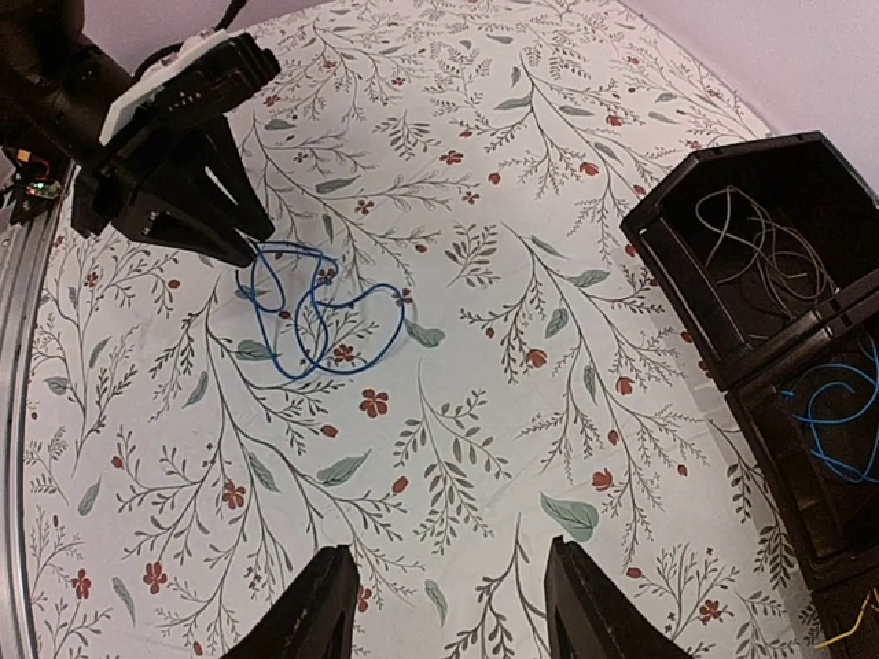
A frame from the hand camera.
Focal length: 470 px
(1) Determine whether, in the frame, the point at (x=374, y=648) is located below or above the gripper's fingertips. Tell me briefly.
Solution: In the frame, the point at (x=374, y=648) is below the gripper's fingertips.
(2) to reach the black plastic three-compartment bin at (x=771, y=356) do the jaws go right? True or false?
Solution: True
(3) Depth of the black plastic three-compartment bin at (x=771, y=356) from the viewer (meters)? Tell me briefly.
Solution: 0.193 metres from the camera.
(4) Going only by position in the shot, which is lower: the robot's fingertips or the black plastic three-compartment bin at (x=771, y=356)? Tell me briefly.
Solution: In the shot, the robot's fingertips appear lower than the black plastic three-compartment bin at (x=771, y=356).
